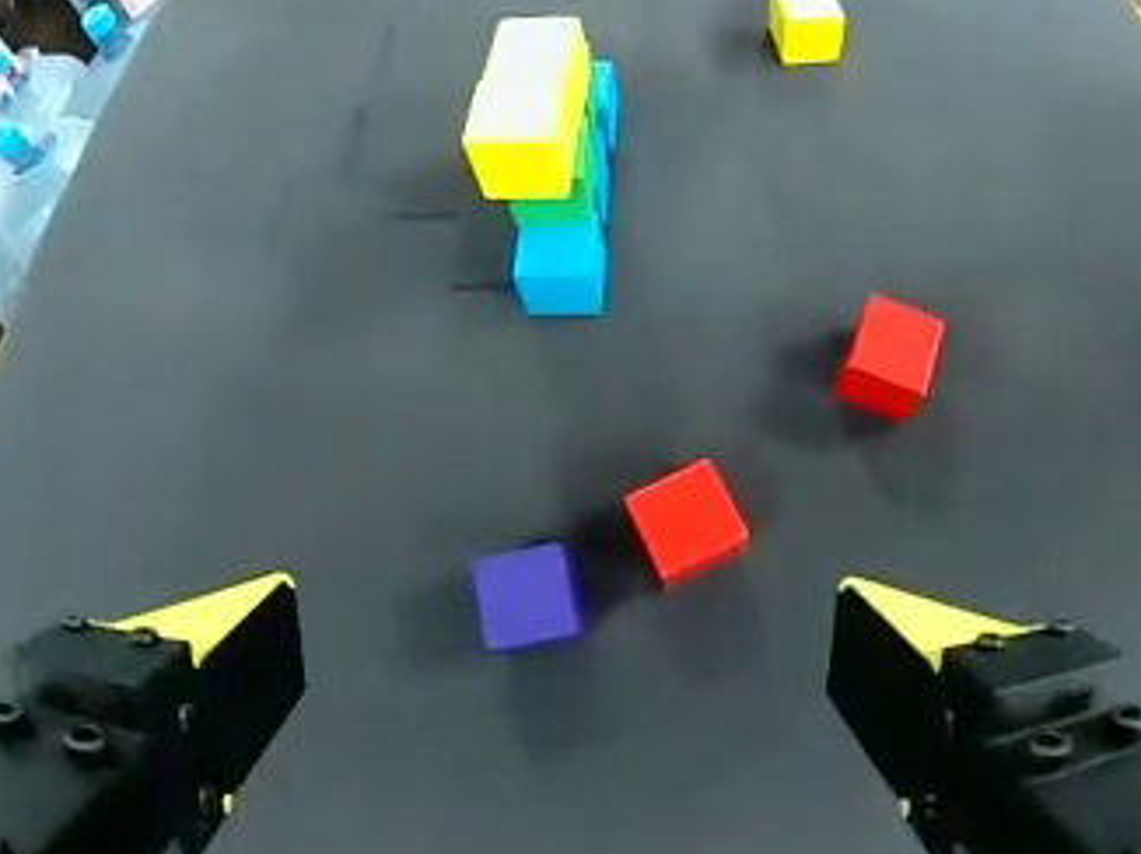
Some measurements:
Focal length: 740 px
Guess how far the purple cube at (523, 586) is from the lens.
221 mm

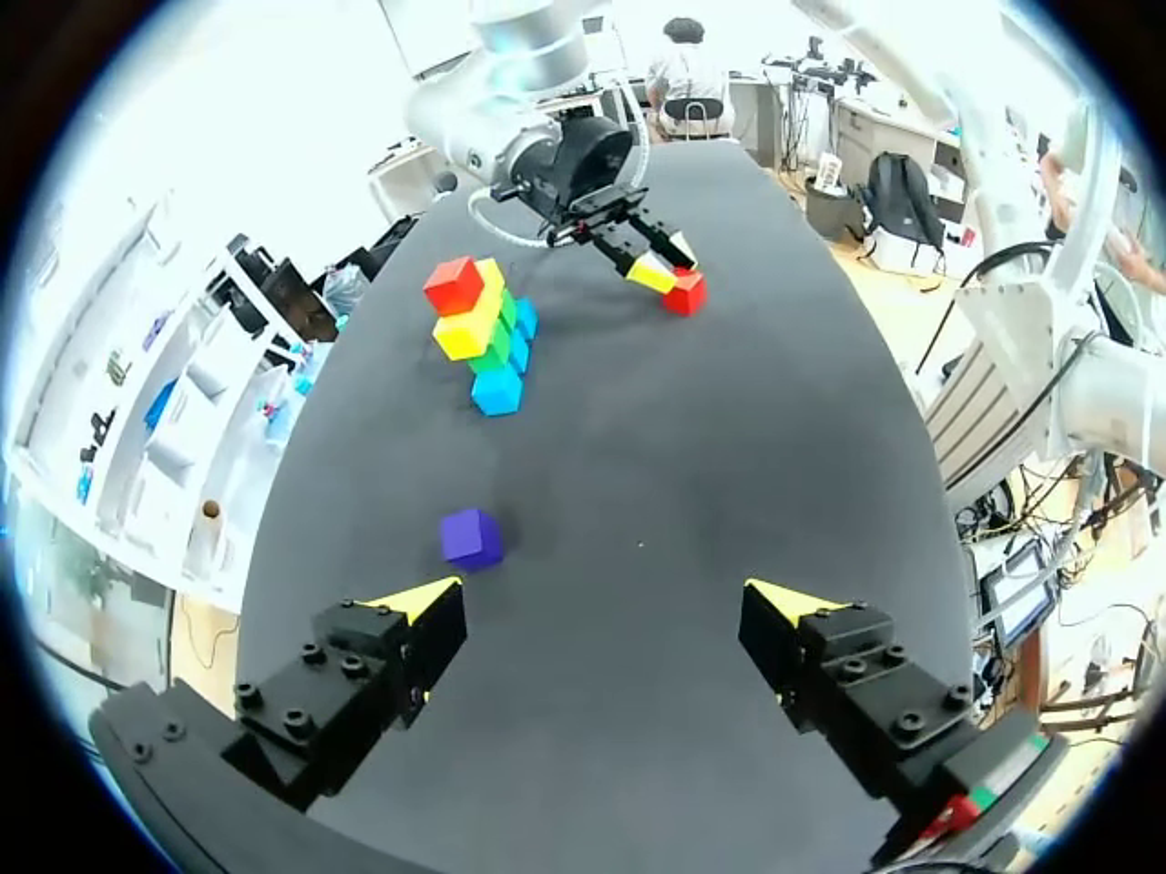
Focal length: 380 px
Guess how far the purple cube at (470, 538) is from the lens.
230 mm

